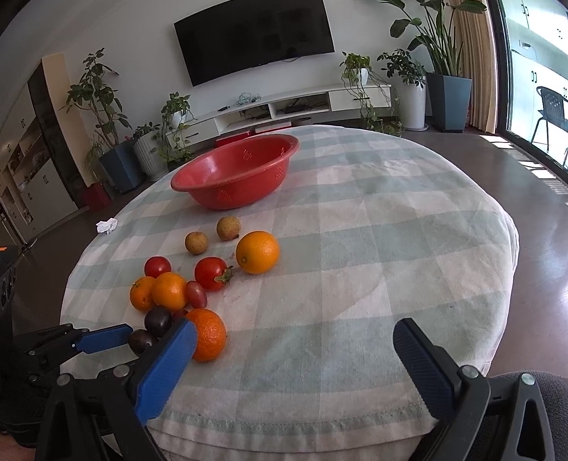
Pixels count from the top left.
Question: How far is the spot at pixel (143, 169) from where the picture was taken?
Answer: 2.17 meters

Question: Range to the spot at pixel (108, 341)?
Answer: 0.16 meters

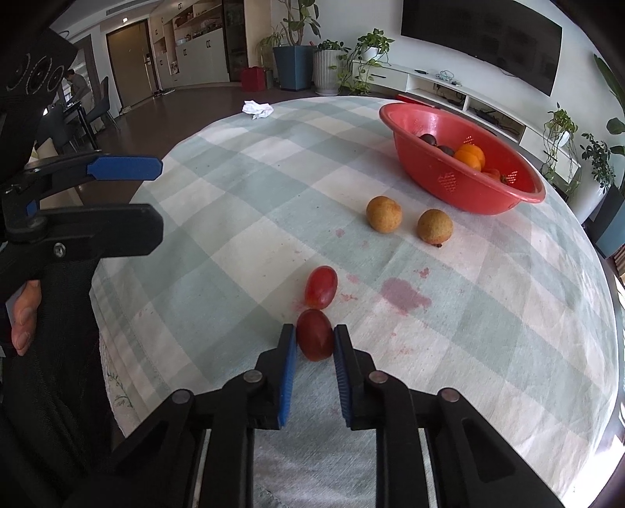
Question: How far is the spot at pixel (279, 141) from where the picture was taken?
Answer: 0.26 meters

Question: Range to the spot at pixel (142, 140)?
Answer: 1.64 meters

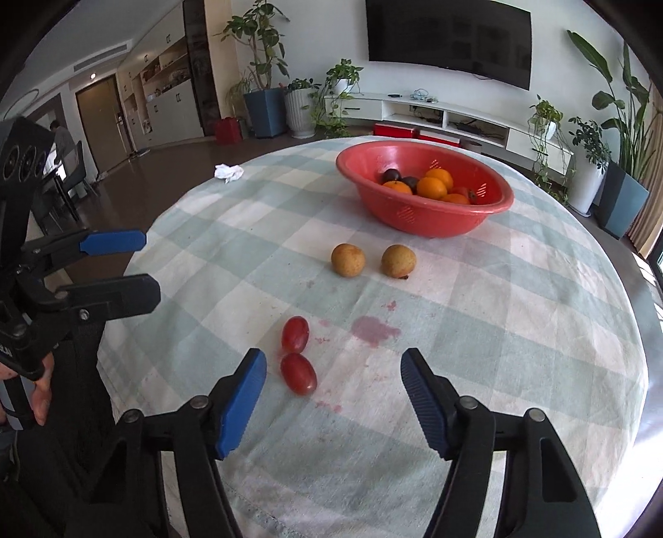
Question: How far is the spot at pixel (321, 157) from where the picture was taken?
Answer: 0.40 meters

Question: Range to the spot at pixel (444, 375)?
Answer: 0.15 meters

